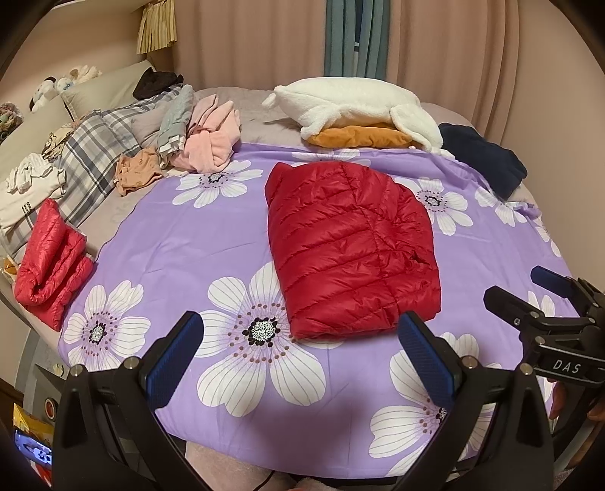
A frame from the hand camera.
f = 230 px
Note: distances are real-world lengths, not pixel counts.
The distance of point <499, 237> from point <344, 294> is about 508mm.
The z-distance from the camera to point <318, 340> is 301mm.
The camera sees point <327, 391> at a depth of 252mm.
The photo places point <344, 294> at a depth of 243mm.
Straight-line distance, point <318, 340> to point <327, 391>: 73mm.
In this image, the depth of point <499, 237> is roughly 442mm.
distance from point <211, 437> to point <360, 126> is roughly 748mm
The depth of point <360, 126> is 585mm.
